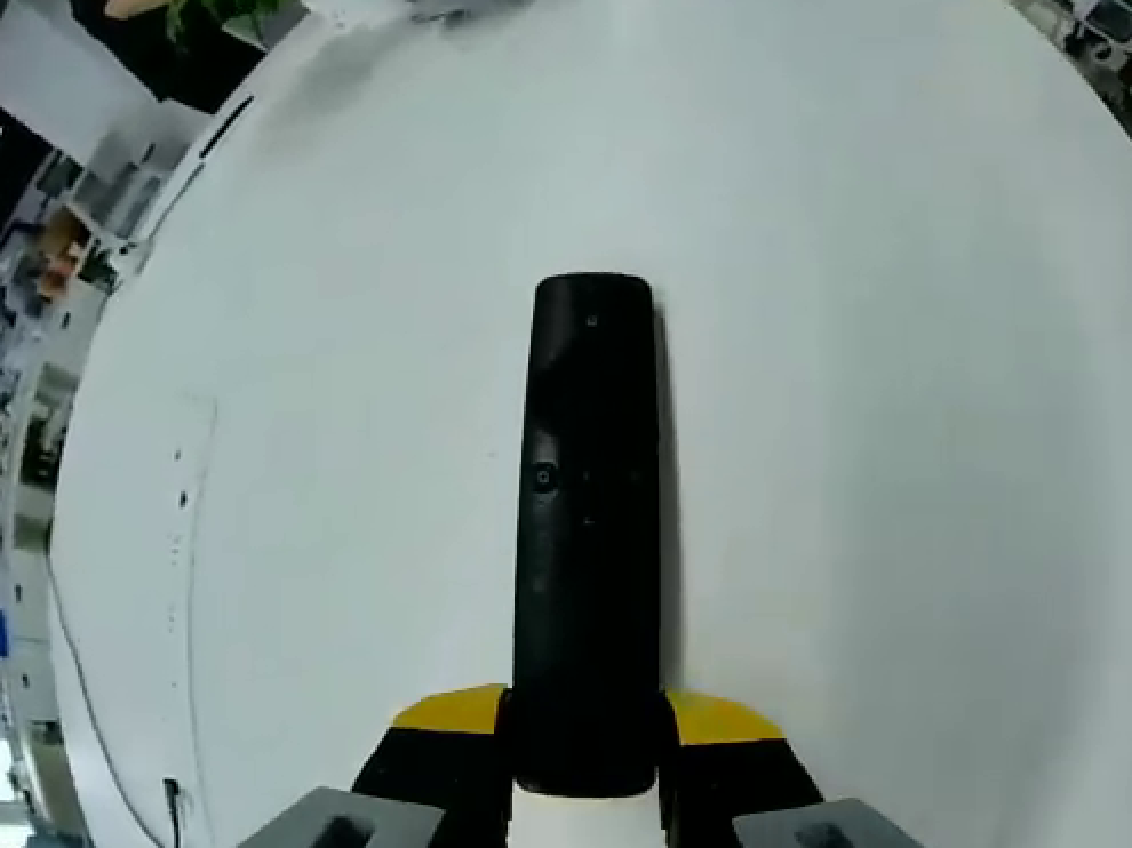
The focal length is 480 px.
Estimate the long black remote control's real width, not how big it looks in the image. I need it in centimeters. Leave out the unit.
3.6
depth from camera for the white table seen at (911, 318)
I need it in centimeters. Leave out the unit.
12.9
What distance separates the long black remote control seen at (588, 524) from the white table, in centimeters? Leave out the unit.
12.2
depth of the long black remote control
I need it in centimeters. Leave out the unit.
11.7
